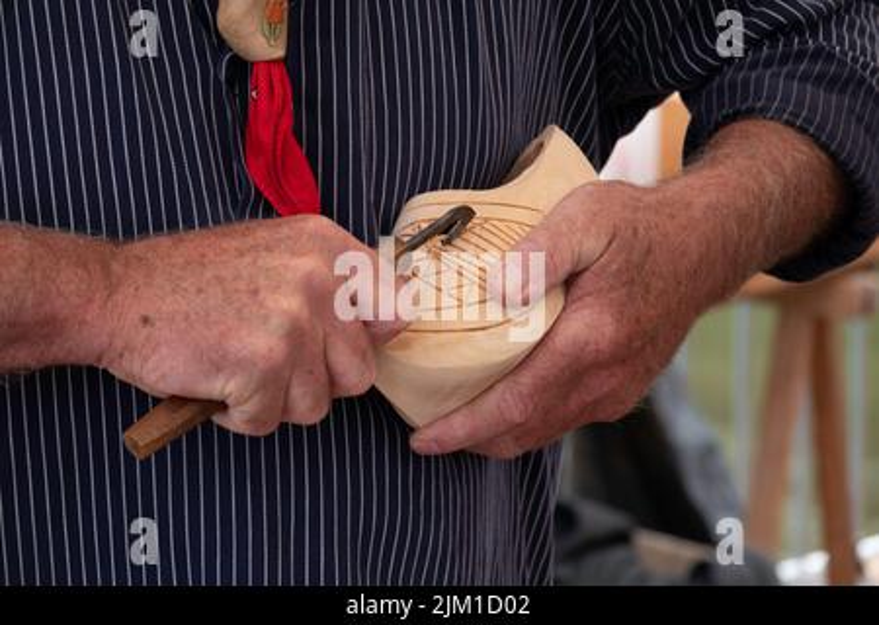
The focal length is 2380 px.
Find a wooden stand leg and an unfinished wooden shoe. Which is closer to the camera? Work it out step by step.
Wooden stand leg: at (833, 454), depth ≈ 284.4 cm
Unfinished wooden shoe: at (469, 331), depth ≈ 133.6 cm
Compare the depths: 133.6 < 284.4
Closer to the camera: unfinished wooden shoe
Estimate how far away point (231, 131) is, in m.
1.367
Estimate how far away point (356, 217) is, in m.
1.396
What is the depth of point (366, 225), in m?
1.397
